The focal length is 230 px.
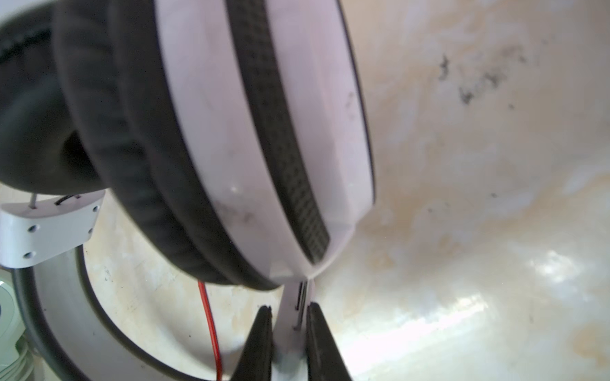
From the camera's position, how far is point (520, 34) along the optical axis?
99mm

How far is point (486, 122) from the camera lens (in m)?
0.10

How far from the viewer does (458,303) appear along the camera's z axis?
0.11 m

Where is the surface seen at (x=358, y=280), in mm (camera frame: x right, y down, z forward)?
(28, 45, 127)

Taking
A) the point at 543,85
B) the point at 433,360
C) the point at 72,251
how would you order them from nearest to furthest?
the point at 543,85, the point at 433,360, the point at 72,251

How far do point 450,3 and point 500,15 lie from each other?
2.0 centimetres

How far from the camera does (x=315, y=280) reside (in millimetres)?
135

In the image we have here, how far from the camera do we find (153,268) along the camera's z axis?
0.18 metres

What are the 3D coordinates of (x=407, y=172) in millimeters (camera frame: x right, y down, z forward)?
(49, -8, 116)

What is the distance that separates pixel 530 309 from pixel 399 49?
0.12 meters

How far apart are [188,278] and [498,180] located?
0.19 m

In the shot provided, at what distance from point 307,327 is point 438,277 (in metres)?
0.07

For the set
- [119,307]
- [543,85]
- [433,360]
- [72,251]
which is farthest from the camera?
[119,307]

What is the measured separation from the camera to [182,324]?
0.17 metres

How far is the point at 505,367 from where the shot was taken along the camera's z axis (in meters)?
0.11

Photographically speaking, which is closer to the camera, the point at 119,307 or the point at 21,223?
the point at 21,223

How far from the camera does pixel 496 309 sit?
0.357 ft

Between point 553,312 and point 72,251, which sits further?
point 72,251

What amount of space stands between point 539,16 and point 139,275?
0.28 m

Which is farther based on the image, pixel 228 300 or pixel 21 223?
pixel 228 300

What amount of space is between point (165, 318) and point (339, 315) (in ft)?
0.46

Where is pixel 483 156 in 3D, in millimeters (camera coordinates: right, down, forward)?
(77, -14, 106)

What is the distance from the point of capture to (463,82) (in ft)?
0.35
